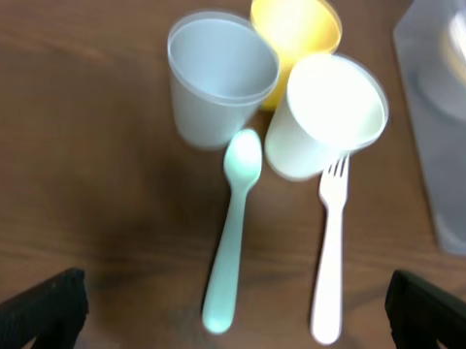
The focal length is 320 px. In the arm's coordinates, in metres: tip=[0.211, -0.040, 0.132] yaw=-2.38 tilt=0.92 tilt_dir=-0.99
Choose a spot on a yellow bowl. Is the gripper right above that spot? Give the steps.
Yellow bowl: pixel (298, 24)
Spot straight below the gripper: (180, 307)
Gap right in the picture ≈ 0.077 m
Gap up in the picture ≈ 0.229 m
Picture right, in the arm's axes = (cos(yaw), sin(yaw)) = (cos(-2.38), sin(-2.38)) = (-0.724, -0.690)
Picture up, in the arm's axes = (-sin(yaw), cos(yaw)) = (0.690, -0.724)
Move = gap right · picture right + gap up · picture up = 0.077 · (-0.724, -0.690) + 0.229 · (0.690, -0.724) = (0.102, -0.219) m
Goal = tip + move = (0.211, -0.040) + (0.102, -0.219) = (0.313, -0.259) m
Distance to move = √(0.102² + (-0.219)²) = 0.242 m
Lined up (within 0.02 m)? 0.242 ≥ 0.02, so no
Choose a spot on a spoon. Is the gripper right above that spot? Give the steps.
Spoon: pixel (244, 153)
Spot straight below the gripper: (180, 307)
Gap right in the picture ≈ 0.042 m
Gap up in the picture ≈ 0.123 m
Picture right, in the arm's axes = (cos(yaw), sin(yaw)) = (cos(-2.38), sin(-2.38)) = (-0.724, -0.690)
Picture up, in the arm's axes = (-sin(yaw), cos(yaw)) = (0.690, -0.724)
Move = gap right · picture right + gap up · picture up = 0.042 · (-0.724, -0.690) + 0.123 · (0.690, -0.724) = (0.054, -0.118) m
Goal = tip + move = (0.211, -0.040) + (0.054, -0.118) = (0.265, -0.158) m
Distance to move = √(0.054² + (-0.118)²) = 0.130 m
Lined up (within 0.02 m)? 0.130 ≥ 0.02, so no
